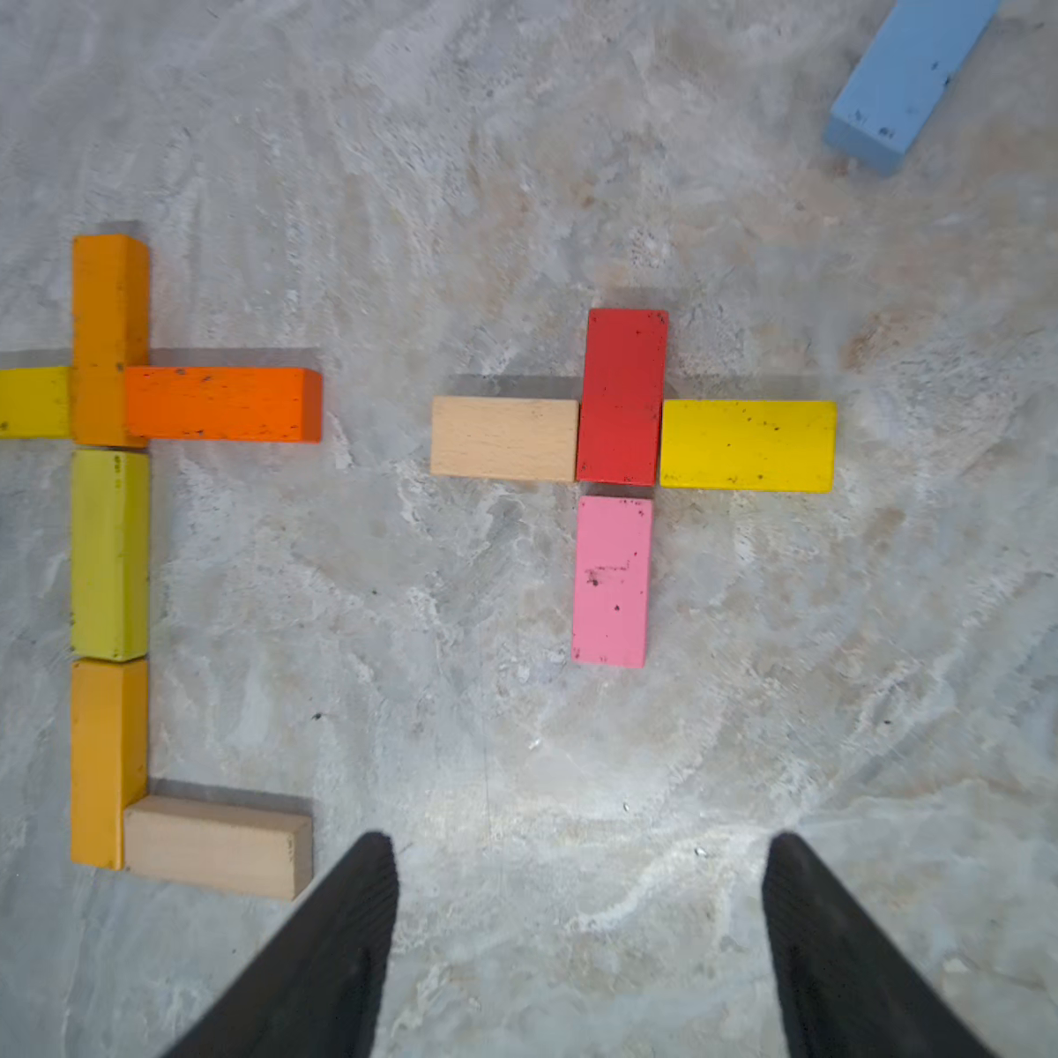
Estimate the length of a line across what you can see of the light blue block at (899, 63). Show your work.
Physical size ~ 3.0 cm
Opposite edges: (870, 45), (945, 92)
Size in the image = sqrt((945 - 870)**2 + (92 - 45)**2) = 89 px
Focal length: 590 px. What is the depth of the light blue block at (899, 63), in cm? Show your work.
Distance from the camera = focal length * physical size / size in the image = 590 * 3.0 / 89 = 19.9 cm
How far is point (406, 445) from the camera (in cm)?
25.4
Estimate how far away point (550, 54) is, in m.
0.236
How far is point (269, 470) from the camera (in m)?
0.265
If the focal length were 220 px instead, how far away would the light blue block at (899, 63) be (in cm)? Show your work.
Distance from the camera = focal length * physical size / size in the image = 220 * 3.0 / 89 = 7.4 cm
